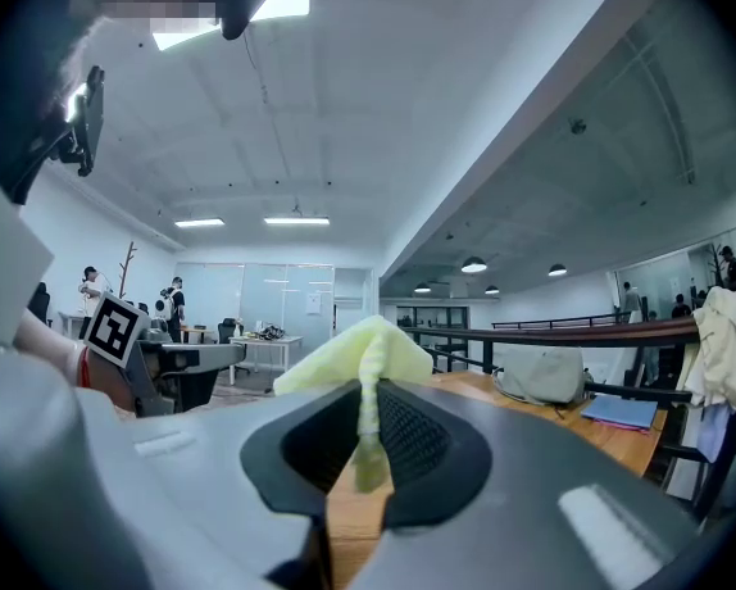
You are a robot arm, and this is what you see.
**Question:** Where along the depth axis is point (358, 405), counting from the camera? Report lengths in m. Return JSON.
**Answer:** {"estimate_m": 0.10}

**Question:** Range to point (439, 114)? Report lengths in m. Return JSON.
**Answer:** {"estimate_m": 1.45}

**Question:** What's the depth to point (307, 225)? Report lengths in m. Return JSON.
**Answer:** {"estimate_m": 4.23}

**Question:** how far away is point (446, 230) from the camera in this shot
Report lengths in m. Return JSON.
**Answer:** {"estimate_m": 4.16}

